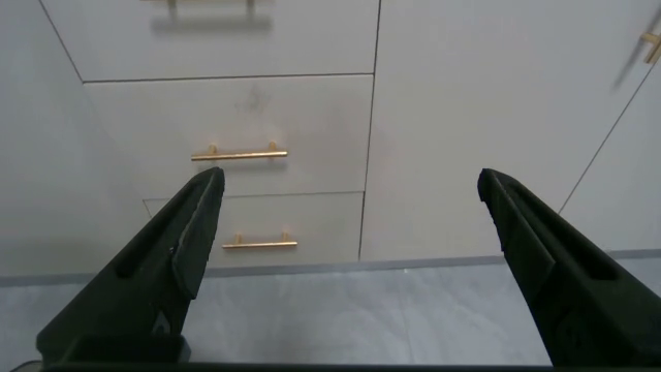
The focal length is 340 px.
Please report the distance between the lens and the drawer fronts seen at [238, 155]. Report lengths in cm. Tell me briefly.
Roughly 56.4 centimeters.
Is the spot at pixel [100, 178] located more distant from the camera compared to the spot at pixel [86, 56]? Yes or no?
Yes
Tell me the distance between the spot at pixel [222, 52] and the drawer fronts seen at [238, 155]. Report lengths in cm. Tell me briefly.
About 16.8 centimeters.
What depth would a depth sensor at the camera report for the spot at pixel [179, 87] (cm)? Tell me briefly.
Roughly 49.4 centimeters.
the spot at pixel [222, 52] or the spot at pixel [64, 279] nearer to camera
Answer in a sentence.
That's the spot at pixel [222, 52].
Would the spot at pixel [214, 321] be farther from the viewpoint than the spot at pixel [615, 75]? Yes or no?
Yes
